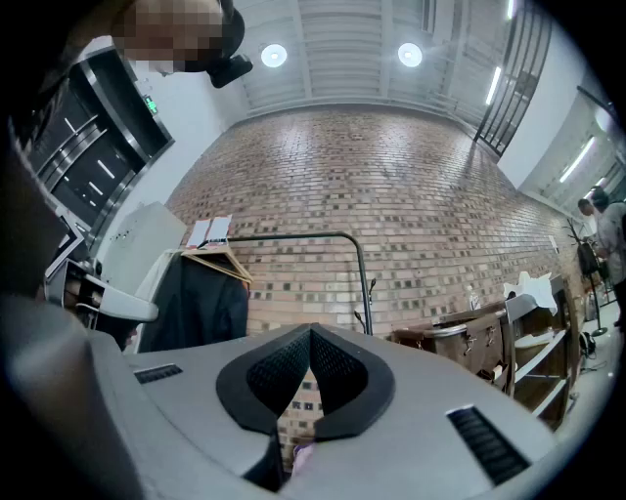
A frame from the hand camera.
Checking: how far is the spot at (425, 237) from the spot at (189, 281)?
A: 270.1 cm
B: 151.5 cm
B

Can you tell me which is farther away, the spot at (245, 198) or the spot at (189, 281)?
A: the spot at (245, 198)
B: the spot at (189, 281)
A

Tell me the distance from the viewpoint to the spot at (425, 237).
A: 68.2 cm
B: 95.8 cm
B

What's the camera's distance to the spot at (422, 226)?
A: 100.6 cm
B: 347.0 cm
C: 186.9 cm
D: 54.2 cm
A

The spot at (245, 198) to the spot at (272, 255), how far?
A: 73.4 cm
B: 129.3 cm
A

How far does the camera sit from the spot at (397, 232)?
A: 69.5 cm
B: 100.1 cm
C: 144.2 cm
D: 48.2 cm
B

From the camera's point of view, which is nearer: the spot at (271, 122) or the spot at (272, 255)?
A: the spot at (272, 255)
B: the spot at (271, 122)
A

